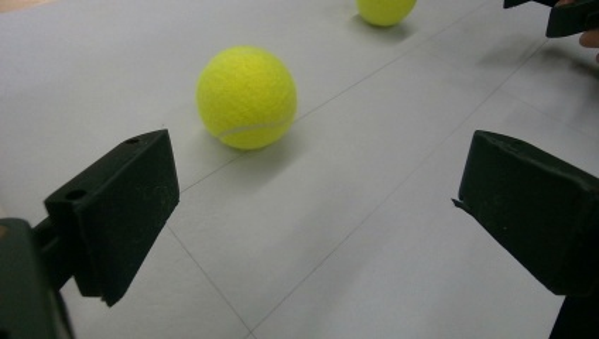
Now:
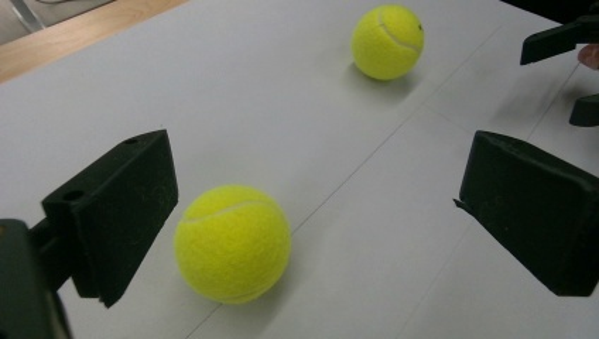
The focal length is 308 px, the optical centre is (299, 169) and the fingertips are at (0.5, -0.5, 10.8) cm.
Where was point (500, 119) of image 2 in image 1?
[486, 63]
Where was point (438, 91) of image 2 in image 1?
[432, 39]
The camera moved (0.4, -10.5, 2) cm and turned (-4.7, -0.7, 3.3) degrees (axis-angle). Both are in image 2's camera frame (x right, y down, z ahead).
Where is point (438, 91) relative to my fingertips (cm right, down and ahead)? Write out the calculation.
Same point in image 1: (432, 39)
Lens distortion: small
Corrected for the turn = (432, 39) rotated by (4.7, 0.7, -3.3) degrees = (433, -1)
Parallax in y = -1 − 91 = -92 px
Pixels from centre = -1 − 169 = -170 px
Depth = (focal length × move down − pixels from centre × move ahead) ÷ parallax = (308 × (-10.5) − (-170) × 2) ÷ (-92) = (-3234 − (-340)) ÷ (-92) = -2894 ÷ (-92) = 31.5 cm
Right of the camera ≈ 14.3 cm
Down from the camera ≈ -8.1 cm
Offset = (right, down, depth) − fingertips = (14.3, -8.1, 31.5) − (0.5, -0.5, 10.8) = (13.8, -7.6, 20.7) cm
Would the fingertips close on that exact spot? no
